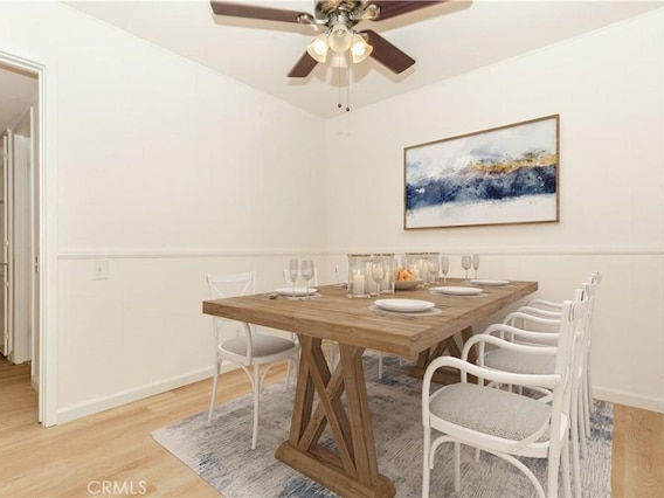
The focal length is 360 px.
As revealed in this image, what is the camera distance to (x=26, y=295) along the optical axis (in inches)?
133

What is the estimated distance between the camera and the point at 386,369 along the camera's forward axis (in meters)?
3.05

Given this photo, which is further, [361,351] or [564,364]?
[361,351]

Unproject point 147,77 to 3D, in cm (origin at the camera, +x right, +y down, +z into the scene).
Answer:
(-134, -125, 259)

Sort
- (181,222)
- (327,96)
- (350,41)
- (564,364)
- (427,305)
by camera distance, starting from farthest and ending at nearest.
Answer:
(327,96) > (181,222) > (350,41) > (427,305) > (564,364)

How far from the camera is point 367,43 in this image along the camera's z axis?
1.98 meters

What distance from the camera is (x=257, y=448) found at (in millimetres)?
1844

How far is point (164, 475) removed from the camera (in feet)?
5.36

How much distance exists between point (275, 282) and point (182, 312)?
983mm

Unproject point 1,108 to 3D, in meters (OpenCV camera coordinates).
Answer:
(-2.82, -1.20, 3.03)

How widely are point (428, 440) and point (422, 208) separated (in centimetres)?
240

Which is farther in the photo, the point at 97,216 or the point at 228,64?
the point at 228,64

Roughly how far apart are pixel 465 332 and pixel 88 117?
305 cm

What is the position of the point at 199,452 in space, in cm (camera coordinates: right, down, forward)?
(-67, 103, 180)

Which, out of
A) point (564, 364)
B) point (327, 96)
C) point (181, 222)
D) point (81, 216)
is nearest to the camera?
point (564, 364)

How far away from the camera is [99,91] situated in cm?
234

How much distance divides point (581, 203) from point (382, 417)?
2046 millimetres

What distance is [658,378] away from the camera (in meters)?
2.31

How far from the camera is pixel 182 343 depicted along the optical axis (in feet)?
9.15

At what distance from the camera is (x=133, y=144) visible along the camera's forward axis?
2.51 meters

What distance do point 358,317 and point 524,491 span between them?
3.52ft

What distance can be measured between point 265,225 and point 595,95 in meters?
2.81

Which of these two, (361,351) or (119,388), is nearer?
(361,351)
